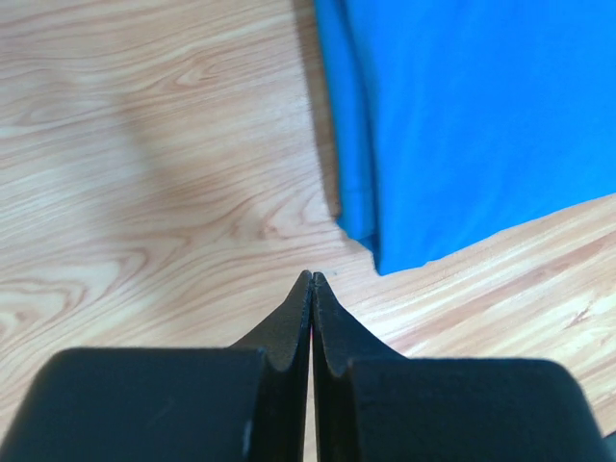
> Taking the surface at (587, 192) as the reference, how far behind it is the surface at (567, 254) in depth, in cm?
The surface at (567, 254) sits 5.2 centimeters further back.
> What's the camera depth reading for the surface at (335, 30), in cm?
It's about 13.9 centimeters away.
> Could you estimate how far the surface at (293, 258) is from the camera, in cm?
Depth: 18.4 centimeters.
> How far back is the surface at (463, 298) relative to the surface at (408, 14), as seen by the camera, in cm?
I'd say 9.8 centimeters.
